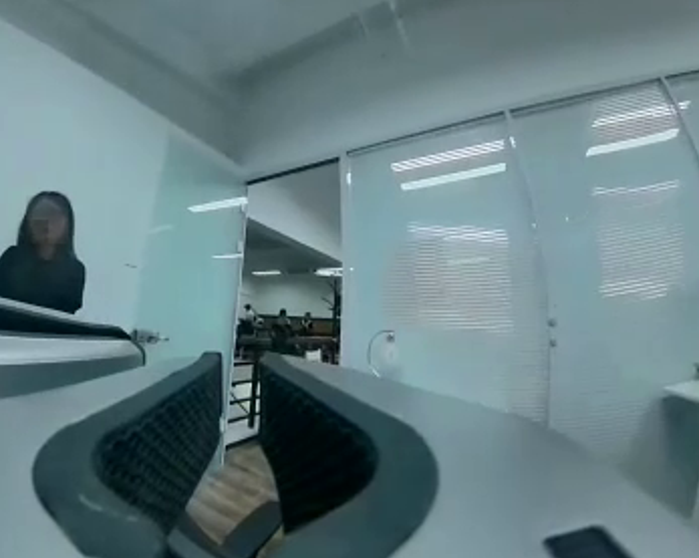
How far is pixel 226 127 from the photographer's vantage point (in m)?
2.403

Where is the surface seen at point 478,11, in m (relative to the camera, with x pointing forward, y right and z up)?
(1.734, 1.098, 1.779)

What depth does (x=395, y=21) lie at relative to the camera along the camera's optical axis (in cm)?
197.8

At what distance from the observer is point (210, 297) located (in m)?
2.097

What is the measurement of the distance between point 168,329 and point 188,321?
16.7 centimetres

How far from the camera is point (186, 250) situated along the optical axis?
6.178 ft

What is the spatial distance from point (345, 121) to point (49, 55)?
210.1 cm

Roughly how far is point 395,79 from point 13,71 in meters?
2.525

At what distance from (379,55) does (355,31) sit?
1.206 ft

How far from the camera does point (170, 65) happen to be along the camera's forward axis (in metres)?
1.769

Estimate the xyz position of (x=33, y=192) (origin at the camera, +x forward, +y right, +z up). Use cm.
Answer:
(95.5, -158.2, 36.2)

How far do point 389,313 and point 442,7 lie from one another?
2236mm

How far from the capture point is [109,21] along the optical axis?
4.035 ft

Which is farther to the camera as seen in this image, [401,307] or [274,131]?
[274,131]

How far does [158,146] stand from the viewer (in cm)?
162.3

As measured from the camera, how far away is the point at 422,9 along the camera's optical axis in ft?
6.252

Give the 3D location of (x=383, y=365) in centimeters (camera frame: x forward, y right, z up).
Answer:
(184.6, 20.3, -49.1)

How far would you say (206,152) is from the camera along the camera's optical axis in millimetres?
2016

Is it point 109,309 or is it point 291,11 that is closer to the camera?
point 109,309

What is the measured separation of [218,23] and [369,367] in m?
2.780

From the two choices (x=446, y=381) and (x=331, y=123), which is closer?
(x=446, y=381)
